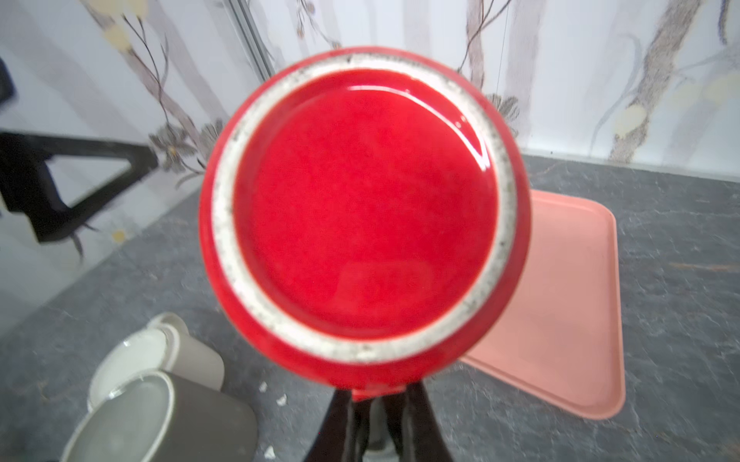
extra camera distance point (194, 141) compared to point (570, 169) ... 18.9 cm
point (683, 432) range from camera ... 21.3 cm
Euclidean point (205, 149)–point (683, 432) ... 87.9 cm
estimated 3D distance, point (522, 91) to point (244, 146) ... 53.3 cm
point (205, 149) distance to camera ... 65.1 cm
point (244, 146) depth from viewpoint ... 7.0 cm
